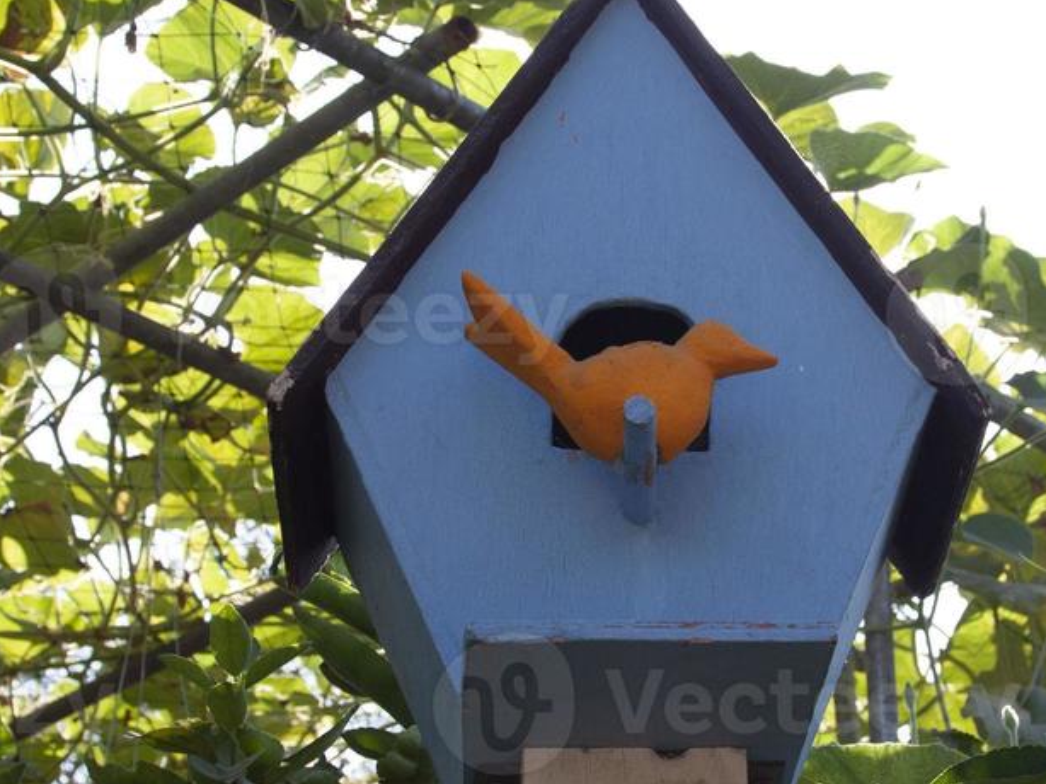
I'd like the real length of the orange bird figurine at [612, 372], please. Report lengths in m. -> approx. 0.11 m
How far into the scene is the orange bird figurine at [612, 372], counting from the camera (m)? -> approx. 1.22 m
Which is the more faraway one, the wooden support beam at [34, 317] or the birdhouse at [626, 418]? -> the wooden support beam
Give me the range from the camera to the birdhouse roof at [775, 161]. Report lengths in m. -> approx. 1.34 m
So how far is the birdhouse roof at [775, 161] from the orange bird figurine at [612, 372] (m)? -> approx. 0.16 m
